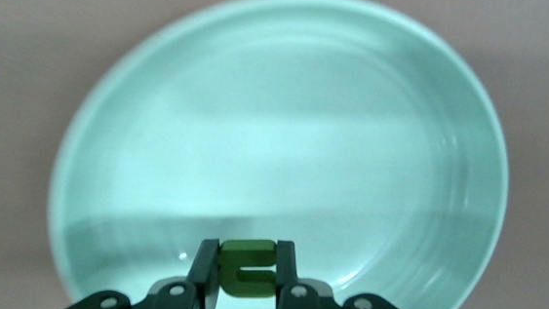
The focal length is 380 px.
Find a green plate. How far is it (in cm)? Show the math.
Position in the image: (156, 135)
Edges: (64, 136), (508, 172)
Size in pixels = √((508 - 64)² + (172 - 136)²) = 445 px
True size ≈ 20.1 cm
Depth = focal length × true size / size in pixels = 380 × 20.1 / 445 = 17.2 cm
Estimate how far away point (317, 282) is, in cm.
12.9
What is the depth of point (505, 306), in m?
0.232
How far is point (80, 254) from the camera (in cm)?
15.9
